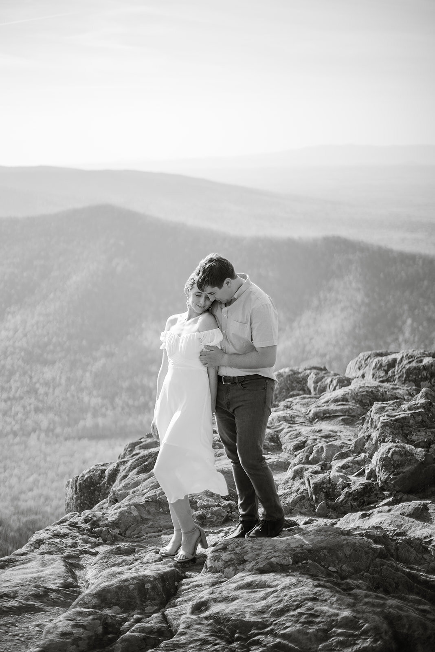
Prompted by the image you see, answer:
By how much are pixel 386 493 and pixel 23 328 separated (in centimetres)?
3098

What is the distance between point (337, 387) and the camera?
33.1ft

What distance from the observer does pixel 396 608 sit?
9.56ft

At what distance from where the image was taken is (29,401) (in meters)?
27.5

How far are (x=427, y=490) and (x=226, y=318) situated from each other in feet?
9.80

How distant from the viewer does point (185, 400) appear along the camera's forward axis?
13.5ft

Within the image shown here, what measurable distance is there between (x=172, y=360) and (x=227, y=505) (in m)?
2.32

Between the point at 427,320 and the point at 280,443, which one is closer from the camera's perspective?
the point at 280,443

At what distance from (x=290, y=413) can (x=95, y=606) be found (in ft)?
19.3

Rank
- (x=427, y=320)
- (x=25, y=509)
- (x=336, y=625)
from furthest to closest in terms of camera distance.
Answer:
1. (x=427, y=320)
2. (x=25, y=509)
3. (x=336, y=625)

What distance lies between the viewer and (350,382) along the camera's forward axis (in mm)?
10109

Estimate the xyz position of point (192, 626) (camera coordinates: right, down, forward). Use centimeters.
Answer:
(-14, 170, 303)

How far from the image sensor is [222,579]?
3.51m

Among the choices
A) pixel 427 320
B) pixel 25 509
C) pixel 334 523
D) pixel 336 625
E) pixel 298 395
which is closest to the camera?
pixel 336 625

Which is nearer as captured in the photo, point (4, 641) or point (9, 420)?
point (4, 641)

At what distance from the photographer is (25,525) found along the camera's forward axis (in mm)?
17062

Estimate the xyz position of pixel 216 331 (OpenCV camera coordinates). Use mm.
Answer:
(-5, 41, 3961)

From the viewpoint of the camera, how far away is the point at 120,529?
563 centimetres

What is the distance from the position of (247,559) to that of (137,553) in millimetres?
1316

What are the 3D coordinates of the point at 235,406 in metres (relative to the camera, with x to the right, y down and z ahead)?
(0.13, 0.59, 3.94)

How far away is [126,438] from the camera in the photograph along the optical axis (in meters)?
23.6

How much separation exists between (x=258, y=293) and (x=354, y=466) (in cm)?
302

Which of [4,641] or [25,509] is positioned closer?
[4,641]
